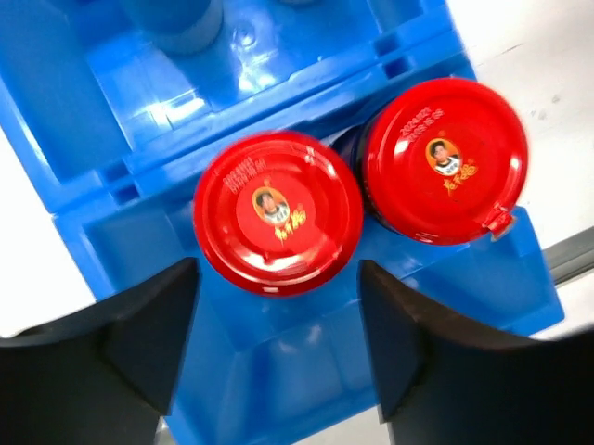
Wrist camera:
> Straight-line distance, the blue bin seen at (120, 101) to the spot at (235, 418), in millimeters?
227
> Between the spot at (55, 121) and the spot at (579, 202), how much farther out is the latter, in millimeters?
111
> the depth at the blue bin seen at (120, 101), in millimeters?
262
> Measure the spot at (55, 121) to the spot at (346, 188), straight line. Report lengths in millimeters.
147
> Is it the case that the spot at (323, 234) is closer to the camera than the spot at (52, 209)?
yes
